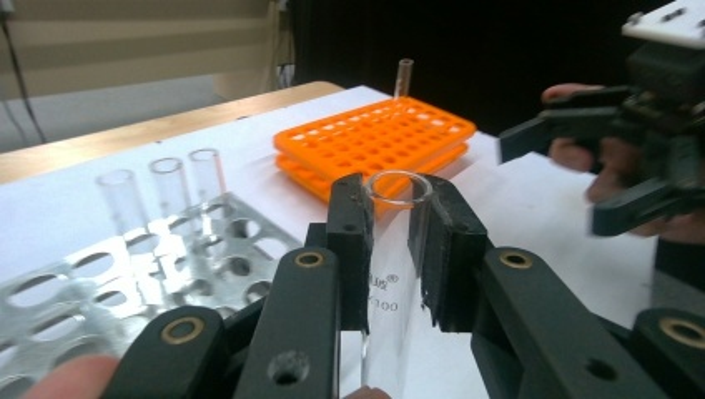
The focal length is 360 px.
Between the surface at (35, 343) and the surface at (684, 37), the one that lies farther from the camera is the surface at (684, 37).
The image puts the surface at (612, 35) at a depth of 0.854 m.
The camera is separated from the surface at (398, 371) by 0.101 m.
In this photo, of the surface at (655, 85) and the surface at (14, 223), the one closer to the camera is the surface at (655, 85).
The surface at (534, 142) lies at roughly 0.279 m from the camera.
